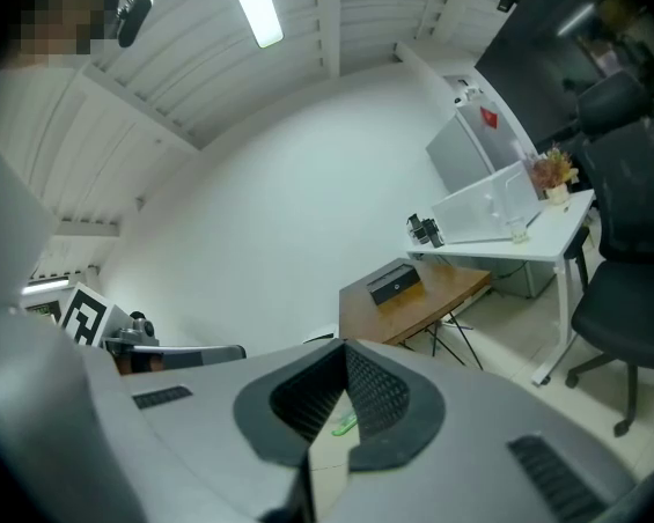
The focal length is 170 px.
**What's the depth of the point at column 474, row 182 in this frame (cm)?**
94.2 centimetres.

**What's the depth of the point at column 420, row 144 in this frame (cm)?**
132.5 centimetres.

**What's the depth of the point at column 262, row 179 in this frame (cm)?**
147.7 centimetres.

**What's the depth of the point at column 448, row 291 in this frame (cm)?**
52.6 centimetres.

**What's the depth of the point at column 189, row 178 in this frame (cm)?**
154.2 centimetres.

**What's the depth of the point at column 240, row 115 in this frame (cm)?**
141.1 centimetres.

